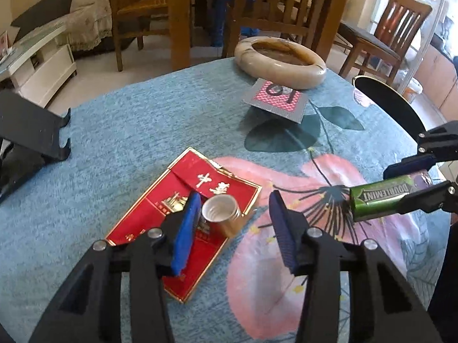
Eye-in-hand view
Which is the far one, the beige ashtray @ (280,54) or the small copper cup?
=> The beige ashtray
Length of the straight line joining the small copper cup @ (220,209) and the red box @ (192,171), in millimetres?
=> Roughly 39 mm
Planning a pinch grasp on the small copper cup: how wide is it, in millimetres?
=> Roughly 20 mm
